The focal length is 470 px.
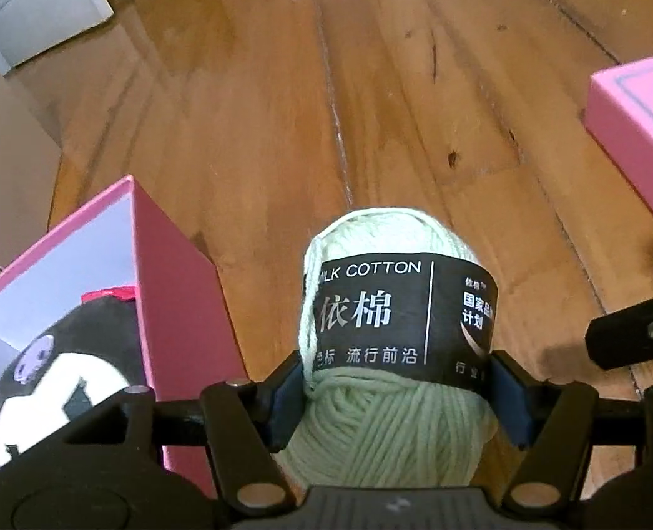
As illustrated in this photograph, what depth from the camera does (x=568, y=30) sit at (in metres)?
0.380

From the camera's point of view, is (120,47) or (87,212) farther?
(120,47)

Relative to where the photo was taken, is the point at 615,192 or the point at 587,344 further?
the point at 615,192

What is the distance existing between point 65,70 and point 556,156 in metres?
1.115

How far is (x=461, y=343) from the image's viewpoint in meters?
0.129

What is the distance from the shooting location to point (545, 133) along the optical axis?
316mm

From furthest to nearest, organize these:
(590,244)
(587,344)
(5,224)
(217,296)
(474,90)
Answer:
(5,224)
(474,90)
(217,296)
(590,244)
(587,344)

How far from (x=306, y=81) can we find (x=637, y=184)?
34.4cm

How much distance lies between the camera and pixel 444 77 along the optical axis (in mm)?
395

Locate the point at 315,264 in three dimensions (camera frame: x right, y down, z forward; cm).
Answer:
(-0.4, 0.0, 15.9)

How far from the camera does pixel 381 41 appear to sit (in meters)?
0.469

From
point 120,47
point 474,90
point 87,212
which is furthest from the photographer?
point 120,47

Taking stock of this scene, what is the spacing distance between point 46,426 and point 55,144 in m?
0.583

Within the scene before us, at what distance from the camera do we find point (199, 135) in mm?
487

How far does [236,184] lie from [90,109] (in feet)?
1.530

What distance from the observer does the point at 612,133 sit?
26.5cm

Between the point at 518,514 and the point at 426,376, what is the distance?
71mm

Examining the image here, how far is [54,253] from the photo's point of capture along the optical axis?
292 millimetres

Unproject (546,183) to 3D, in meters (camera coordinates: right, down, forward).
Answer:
(0.150, -0.056, 0.292)

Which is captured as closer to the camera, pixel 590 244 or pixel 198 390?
pixel 198 390

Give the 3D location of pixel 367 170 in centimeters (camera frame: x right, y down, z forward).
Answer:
(3.1, -7.4, 35.9)

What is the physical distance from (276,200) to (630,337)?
30.1cm

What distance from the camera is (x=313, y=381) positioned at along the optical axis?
0.434ft
